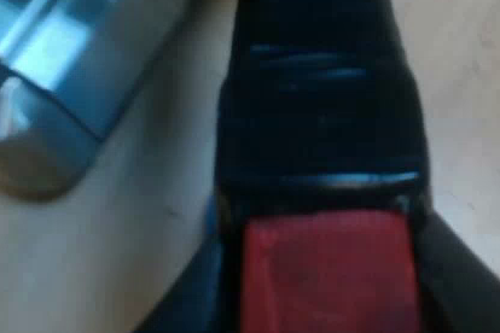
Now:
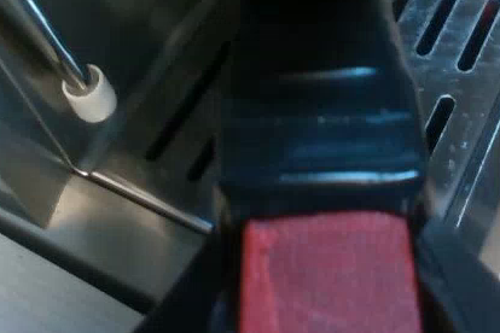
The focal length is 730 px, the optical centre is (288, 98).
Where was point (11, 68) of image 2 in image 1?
out of view
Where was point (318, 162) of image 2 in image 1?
moved
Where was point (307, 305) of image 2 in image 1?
moved
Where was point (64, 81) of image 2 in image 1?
out of view
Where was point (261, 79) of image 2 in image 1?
moved
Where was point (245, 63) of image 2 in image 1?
moved
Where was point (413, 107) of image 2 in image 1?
on the gripper
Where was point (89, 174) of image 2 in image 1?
out of view
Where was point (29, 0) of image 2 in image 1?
out of view
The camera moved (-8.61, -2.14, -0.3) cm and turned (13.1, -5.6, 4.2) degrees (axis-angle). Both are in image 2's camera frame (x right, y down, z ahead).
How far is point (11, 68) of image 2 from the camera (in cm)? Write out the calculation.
Match in image 1: out of view, so can't triangulate
Estimated depth ≈ 19.7 cm
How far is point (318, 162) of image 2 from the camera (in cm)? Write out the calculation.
Match in image 1: it moved, so can't triangulate
Estimated depth ≈ 8.7 cm
